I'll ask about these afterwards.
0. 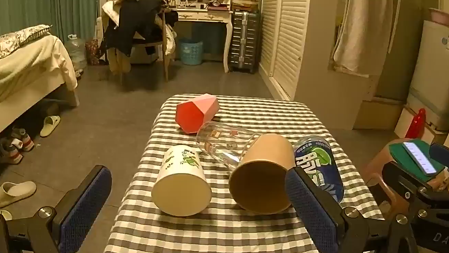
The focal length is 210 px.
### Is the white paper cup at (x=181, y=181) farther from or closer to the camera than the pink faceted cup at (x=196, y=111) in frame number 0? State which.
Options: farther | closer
closer

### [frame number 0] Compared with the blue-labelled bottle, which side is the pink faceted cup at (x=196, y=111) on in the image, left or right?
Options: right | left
left

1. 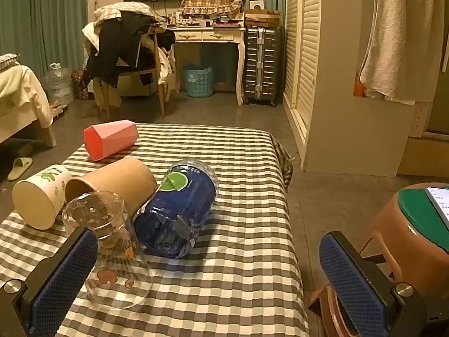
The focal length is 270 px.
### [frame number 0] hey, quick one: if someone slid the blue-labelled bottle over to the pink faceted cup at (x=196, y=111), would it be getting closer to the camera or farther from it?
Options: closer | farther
farther

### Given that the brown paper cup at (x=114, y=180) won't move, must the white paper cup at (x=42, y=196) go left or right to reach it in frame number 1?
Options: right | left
right

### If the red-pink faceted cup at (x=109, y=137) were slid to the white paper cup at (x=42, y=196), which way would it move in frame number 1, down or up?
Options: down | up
down

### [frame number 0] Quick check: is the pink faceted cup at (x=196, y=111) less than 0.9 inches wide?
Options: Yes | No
No

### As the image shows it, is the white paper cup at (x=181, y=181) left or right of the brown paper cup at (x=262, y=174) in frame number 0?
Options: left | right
left

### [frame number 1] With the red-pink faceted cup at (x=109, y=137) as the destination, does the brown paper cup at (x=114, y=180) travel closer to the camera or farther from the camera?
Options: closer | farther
farther

